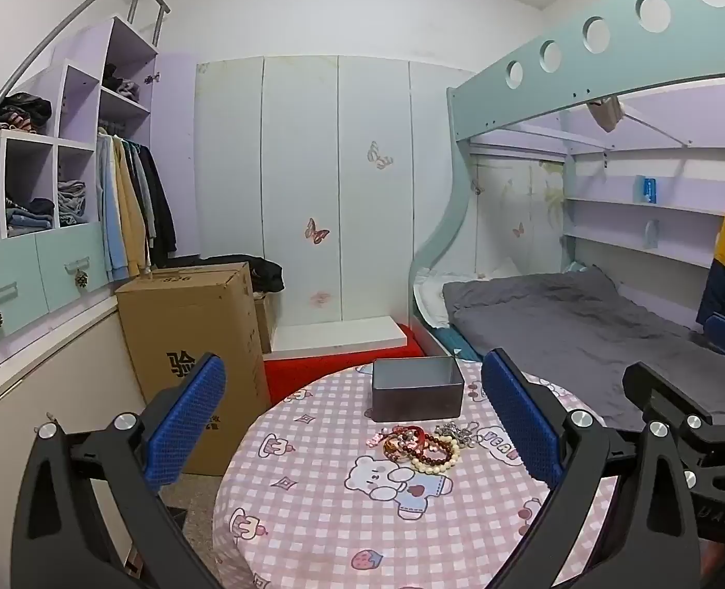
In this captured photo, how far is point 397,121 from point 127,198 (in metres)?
1.345

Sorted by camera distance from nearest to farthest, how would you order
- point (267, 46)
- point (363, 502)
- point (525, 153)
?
point (363, 502) → point (267, 46) → point (525, 153)

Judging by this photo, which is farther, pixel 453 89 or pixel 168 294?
pixel 453 89

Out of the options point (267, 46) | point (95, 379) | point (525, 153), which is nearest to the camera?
point (95, 379)

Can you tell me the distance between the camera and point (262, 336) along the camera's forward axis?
1.337 meters

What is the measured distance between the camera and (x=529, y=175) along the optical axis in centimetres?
169.9

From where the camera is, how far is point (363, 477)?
367 mm

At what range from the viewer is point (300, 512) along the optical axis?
30.7 centimetres

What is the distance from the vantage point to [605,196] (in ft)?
4.749

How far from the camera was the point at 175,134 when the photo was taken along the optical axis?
1245 mm

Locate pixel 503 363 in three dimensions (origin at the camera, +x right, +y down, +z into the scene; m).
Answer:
(0.047, 0.024, 0.100)

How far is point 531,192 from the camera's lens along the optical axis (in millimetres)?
1731

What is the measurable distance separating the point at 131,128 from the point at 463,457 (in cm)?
186.1

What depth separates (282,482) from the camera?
13.97 inches

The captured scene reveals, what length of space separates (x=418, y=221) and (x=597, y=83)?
3.865ft

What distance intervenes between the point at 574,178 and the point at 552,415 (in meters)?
2.277

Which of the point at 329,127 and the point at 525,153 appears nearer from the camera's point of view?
the point at 329,127

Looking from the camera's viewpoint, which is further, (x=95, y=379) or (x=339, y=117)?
(x=339, y=117)

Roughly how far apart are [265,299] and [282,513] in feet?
3.752

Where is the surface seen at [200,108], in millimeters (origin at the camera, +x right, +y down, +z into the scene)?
(-836, -936, 1288)

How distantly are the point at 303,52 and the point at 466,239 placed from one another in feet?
4.549

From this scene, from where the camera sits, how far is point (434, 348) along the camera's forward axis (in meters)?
1.450

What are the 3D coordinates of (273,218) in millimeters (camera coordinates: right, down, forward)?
(-447, -377, 1536)
